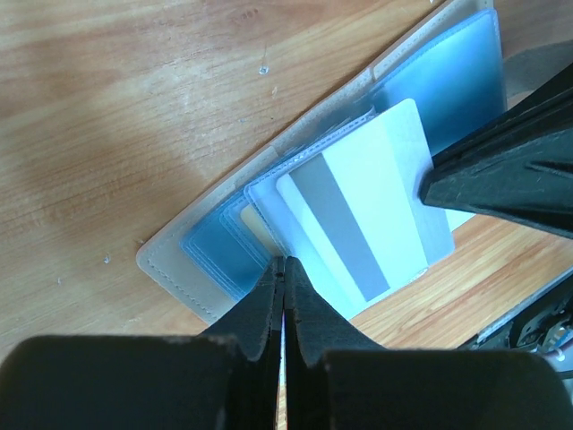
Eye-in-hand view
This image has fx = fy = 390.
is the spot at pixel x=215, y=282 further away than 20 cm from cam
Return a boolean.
false
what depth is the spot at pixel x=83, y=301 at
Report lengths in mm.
Close to 123 mm.
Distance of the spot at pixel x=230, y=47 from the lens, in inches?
4.3 in, roughly.
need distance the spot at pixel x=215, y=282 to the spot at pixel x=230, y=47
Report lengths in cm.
Straight line: 8.1 cm.
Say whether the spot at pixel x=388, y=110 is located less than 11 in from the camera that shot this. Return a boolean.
true
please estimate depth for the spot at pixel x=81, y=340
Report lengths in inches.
I'd say 1.3 in.
